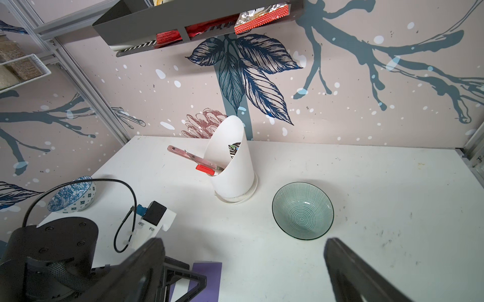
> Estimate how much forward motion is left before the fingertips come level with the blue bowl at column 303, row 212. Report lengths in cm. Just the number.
20.5
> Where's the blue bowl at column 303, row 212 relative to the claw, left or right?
right
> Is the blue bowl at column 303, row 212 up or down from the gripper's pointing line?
down
